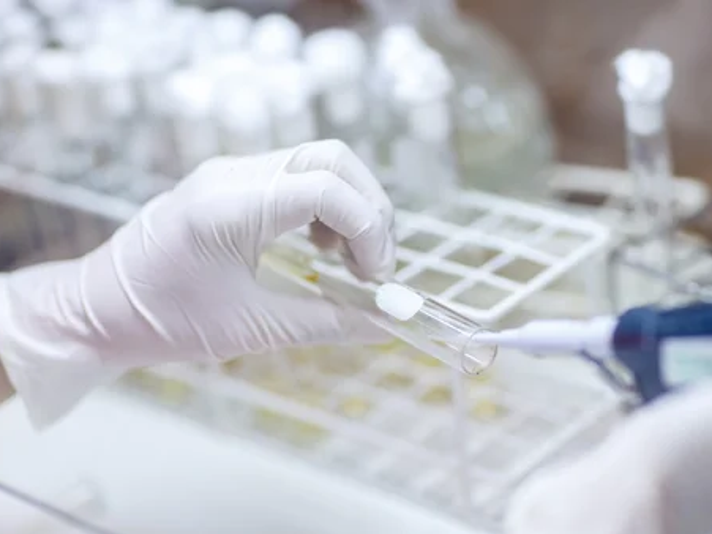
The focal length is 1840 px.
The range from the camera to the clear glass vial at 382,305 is 81.2 cm.
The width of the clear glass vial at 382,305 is 1.8 cm.
